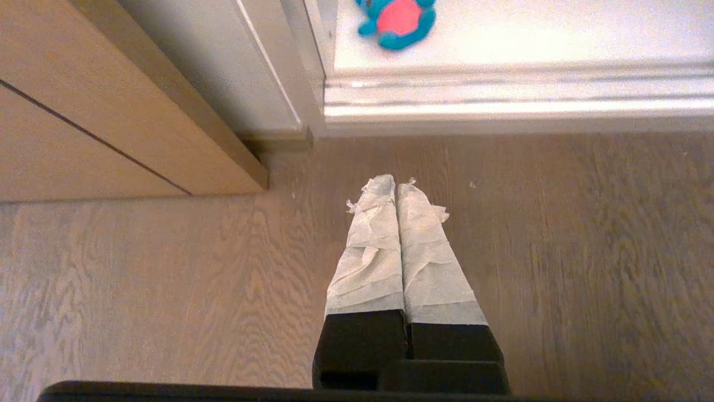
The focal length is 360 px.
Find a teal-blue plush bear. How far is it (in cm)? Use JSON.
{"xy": [403, 18], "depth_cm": 64.0}
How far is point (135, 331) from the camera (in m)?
0.664
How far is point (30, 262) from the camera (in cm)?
72.5
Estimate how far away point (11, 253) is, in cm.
73.5
